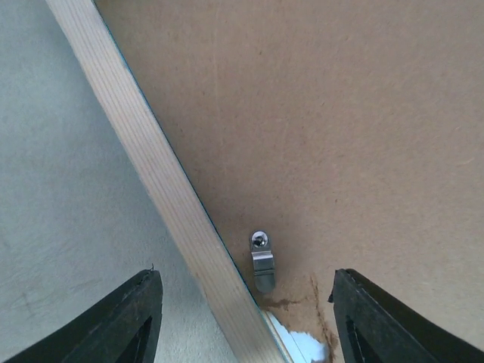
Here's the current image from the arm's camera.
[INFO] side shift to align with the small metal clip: 0.2 in right
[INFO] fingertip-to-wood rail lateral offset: 1.4 in left
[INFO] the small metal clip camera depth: 4.6 in
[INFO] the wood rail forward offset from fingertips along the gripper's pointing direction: 1.0 in
